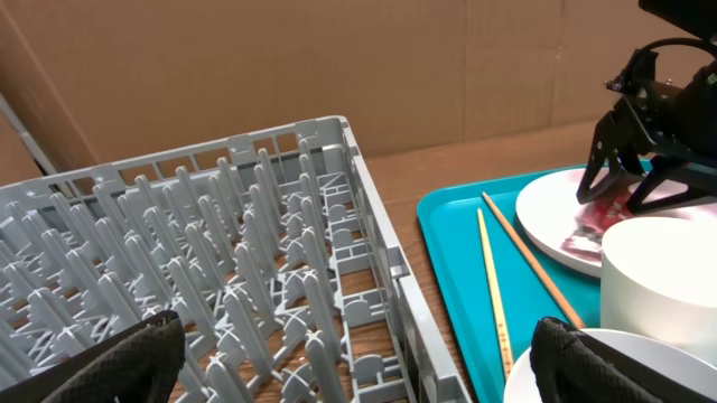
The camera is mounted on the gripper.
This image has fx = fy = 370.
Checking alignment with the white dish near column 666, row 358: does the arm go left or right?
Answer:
I'd say right.
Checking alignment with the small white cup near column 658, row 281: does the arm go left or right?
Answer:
I'd say right.
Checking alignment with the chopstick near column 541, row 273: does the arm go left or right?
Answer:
I'd say right.
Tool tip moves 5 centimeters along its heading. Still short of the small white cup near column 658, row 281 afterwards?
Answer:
Yes
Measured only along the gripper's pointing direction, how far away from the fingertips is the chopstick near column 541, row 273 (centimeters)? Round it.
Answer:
About 19 centimeters along the axis.
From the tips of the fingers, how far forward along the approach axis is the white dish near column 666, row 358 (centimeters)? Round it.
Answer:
7 centimeters.
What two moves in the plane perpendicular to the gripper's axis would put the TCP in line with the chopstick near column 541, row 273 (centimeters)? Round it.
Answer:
You'd move 16 centimeters right and 12 centimeters down.
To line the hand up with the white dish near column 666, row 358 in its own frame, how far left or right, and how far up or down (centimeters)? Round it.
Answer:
You'd move 17 centimeters right and 9 centimeters down.
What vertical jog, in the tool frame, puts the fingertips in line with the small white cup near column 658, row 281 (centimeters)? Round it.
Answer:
You'd move 5 centimeters down.
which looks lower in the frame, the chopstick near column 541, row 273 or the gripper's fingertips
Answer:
The gripper's fingertips are lower in the frame.
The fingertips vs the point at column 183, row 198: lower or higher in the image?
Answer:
The fingertips are lower in the image.
